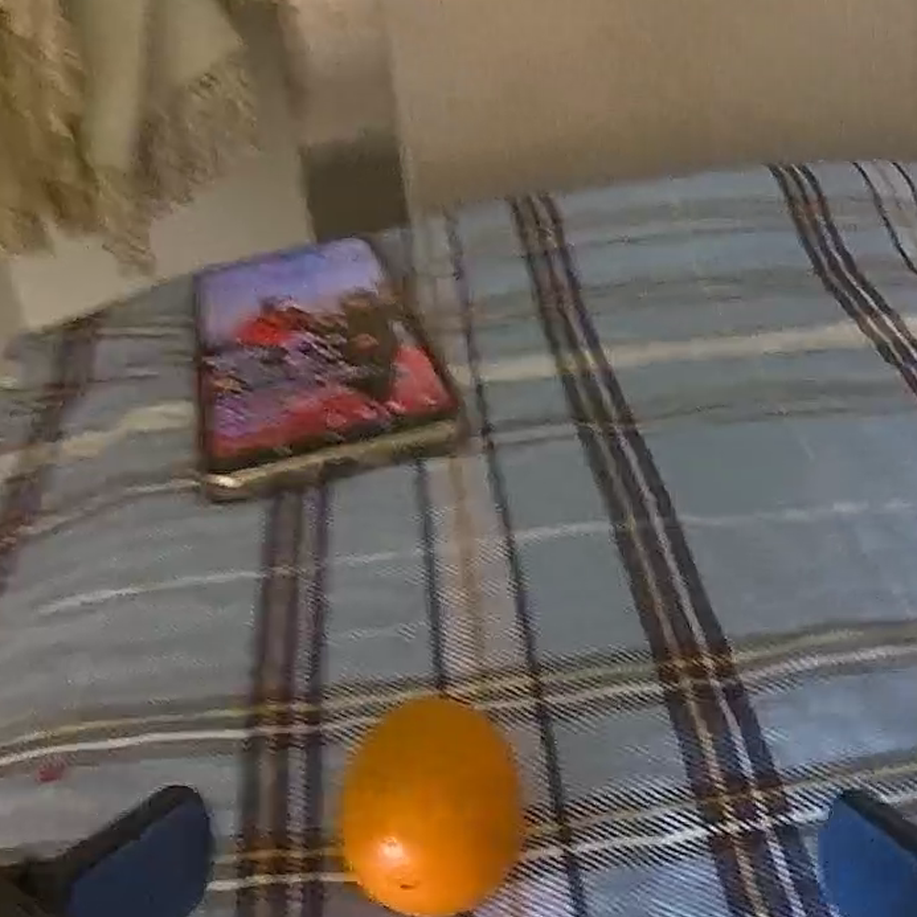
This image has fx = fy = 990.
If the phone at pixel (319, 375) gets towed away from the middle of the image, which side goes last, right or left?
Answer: right
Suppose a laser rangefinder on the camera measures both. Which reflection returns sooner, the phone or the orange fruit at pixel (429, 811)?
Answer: the orange fruit
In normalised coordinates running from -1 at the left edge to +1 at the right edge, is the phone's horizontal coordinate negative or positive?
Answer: negative
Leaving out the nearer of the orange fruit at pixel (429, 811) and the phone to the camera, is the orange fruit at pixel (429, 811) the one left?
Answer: no
